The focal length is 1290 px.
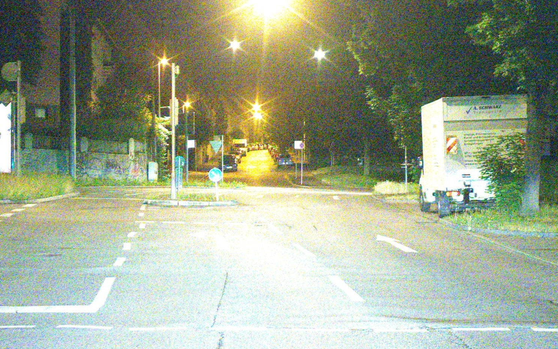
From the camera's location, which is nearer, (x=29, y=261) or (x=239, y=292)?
(x=239, y=292)

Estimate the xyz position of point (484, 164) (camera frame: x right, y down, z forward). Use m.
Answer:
(5.02, -0.24, 31.54)

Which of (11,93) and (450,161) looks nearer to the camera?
(450,161)

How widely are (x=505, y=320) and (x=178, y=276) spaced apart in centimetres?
540

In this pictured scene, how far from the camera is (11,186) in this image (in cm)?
3813

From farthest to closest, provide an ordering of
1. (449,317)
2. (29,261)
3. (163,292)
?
(29,261) > (163,292) > (449,317)

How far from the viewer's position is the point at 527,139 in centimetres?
2970

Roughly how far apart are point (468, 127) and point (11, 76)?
2368 cm

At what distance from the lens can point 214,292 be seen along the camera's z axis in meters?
14.6

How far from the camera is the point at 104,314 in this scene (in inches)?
492

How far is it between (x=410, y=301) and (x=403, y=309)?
91 cm

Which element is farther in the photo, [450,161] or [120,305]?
[450,161]

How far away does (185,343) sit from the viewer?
10.7m

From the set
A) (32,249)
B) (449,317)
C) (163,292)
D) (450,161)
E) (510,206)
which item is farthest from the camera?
(450,161)

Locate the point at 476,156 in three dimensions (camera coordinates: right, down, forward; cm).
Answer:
(484, -43, 3155)

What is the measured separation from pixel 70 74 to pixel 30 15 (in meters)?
22.9

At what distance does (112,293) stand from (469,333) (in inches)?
180

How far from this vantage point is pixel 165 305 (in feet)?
43.9

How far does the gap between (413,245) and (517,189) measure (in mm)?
6465

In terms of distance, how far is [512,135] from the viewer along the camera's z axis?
31.5m

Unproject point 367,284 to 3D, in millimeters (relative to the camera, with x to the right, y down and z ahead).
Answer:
(1093, 1350, 15969)

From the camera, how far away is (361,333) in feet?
37.8

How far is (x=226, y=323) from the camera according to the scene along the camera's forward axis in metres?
12.0
